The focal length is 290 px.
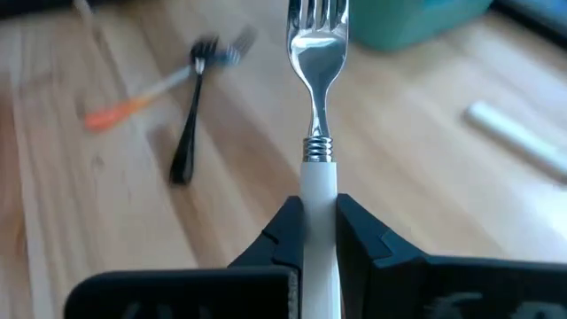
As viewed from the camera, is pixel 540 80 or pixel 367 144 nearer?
pixel 367 144

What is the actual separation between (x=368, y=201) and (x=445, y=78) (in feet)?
0.530

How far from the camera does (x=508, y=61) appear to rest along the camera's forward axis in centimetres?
29.4

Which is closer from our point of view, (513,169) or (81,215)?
(81,215)

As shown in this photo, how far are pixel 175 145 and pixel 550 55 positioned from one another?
385 mm

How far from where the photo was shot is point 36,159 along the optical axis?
215 millimetres

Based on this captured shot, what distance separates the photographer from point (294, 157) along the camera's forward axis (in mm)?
223

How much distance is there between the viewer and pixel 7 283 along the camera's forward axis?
0.168 m

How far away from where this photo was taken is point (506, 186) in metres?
0.214

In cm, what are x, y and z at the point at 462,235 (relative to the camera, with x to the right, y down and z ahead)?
(11.7, 5.1, 19.3)

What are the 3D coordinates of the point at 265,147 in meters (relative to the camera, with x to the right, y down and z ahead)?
(-0.019, -0.010, 0.227)

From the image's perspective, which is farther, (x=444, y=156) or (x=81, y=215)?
(x=444, y=156)

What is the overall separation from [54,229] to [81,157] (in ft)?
0.186

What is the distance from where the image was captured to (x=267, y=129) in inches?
9.35

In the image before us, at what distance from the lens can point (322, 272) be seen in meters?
0.101

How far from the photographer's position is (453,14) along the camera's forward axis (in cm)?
30.5

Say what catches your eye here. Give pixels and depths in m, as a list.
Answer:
- white-handled fork (315, 133): 0.108 m

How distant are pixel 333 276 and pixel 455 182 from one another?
0.160m
